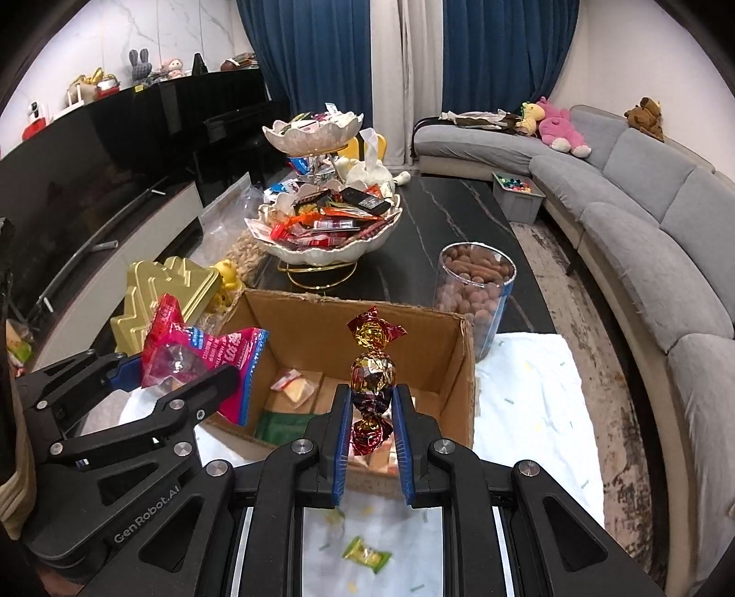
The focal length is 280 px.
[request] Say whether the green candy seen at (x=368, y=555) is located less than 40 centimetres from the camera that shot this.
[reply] yes
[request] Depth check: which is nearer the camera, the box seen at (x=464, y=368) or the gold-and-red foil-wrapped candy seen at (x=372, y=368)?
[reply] the gold-and-red foil-wrapped candy
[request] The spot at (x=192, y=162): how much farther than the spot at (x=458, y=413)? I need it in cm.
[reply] 102.3 centimetres
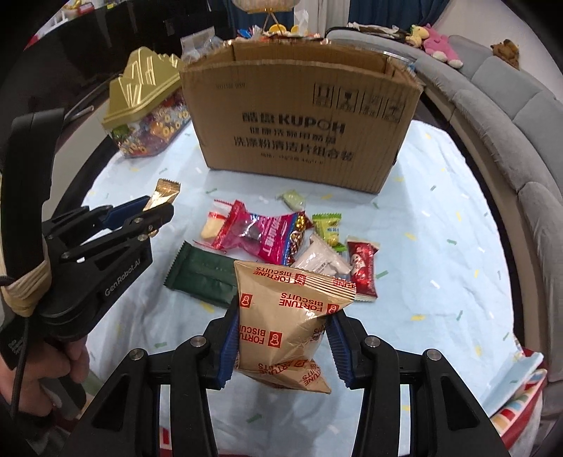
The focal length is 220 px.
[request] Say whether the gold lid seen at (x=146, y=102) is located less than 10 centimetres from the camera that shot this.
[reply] no
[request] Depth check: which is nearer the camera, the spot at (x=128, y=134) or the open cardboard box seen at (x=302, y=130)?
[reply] the open cardboard box seen at (x=302, y=130)
